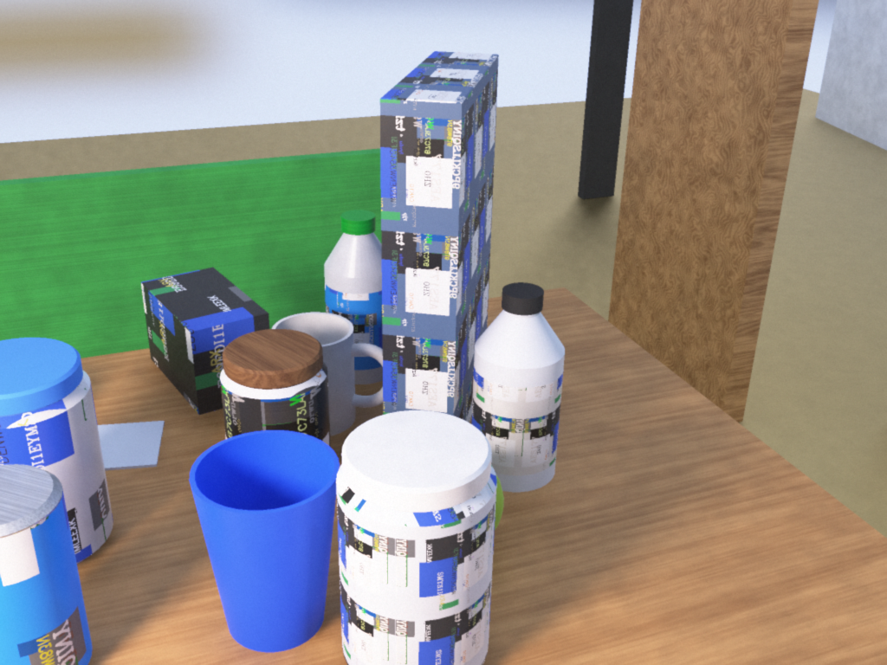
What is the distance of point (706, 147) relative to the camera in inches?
90.27

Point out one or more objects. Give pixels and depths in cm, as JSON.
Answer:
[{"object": "jar", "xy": [275, 384], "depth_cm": 67.8}, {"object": "box", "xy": [197, 330], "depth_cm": 78.3}]

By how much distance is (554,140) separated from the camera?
495.1cm

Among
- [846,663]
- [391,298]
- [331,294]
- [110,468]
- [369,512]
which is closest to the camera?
[369,512]

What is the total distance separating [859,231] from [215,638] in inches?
145.37

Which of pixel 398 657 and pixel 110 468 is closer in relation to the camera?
pixel 398 657

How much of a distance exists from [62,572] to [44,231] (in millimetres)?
677

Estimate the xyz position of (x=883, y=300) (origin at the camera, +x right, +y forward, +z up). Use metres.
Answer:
(1.455, 3.146, 0.104)

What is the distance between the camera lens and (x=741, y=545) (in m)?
0.670

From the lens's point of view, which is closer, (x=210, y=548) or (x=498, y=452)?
(x=210, y=548)

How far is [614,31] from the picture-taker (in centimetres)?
378.7

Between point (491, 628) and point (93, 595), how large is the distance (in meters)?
0.256

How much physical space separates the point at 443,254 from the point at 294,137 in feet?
14.547

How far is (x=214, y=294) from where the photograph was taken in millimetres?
847

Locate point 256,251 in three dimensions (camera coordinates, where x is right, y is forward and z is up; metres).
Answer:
(-0.235, 1.200, 0.102)

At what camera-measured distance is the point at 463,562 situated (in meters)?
0.503

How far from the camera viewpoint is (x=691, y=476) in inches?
29.38

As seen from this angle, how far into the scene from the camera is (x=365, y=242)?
828 mm
